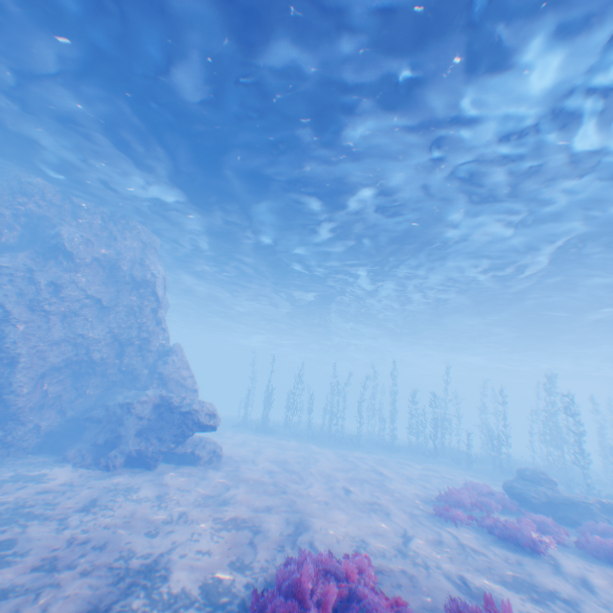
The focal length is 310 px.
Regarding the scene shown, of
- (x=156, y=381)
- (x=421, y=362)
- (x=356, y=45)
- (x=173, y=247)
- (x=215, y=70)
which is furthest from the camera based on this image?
(x=421, y=362)

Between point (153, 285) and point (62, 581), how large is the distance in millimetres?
14392

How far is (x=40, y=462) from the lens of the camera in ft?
39.8

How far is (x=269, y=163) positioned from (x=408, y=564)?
1395 centimetres

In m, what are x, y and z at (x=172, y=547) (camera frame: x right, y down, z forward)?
(-3.09, 5.58, 7.10)

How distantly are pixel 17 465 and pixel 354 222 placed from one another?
1742 cm

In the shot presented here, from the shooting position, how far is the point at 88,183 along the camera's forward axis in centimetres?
1555

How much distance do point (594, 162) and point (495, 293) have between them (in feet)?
43.7

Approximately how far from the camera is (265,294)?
97.0 feet

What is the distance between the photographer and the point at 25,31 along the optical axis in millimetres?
8797

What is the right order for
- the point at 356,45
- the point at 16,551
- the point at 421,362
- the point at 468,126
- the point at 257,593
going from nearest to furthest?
the point at 257,593
the point at 16,551
the point at 356,45
the point at 468,126
the point at 421,362

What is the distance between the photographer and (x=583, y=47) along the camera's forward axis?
7586 mm

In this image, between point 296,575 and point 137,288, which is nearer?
point 296,575

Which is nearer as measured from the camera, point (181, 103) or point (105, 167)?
point (181, 103)

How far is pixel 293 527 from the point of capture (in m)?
8.99

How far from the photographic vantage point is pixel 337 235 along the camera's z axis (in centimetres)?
1748

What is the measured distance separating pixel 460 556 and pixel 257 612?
20.1ft

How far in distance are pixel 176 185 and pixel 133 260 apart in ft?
18.8

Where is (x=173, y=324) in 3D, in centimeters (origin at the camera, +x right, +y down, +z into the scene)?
(-2190, 292, 5059)

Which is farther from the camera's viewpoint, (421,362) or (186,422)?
(421,362)

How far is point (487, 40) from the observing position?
769cm

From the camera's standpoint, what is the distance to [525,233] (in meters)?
15.2

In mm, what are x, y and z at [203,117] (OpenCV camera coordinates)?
(-3661, -6726, 10898)
